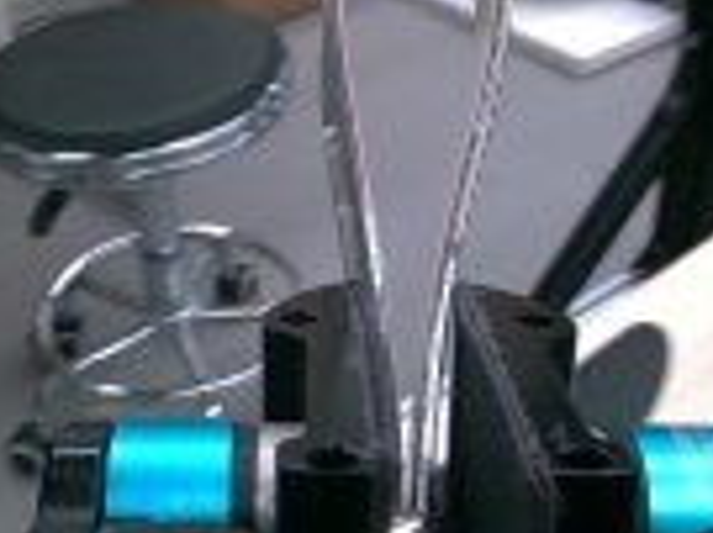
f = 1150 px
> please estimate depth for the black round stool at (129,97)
Approx. 4 feet
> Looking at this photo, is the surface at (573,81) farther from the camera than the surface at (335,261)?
Yes
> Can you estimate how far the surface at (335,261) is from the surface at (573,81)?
Approx. 2 feet
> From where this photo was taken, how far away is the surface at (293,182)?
Approx. 6 feet
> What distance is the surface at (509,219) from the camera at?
Approx. 6 feet
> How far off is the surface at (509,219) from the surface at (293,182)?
Approx. 1 foot
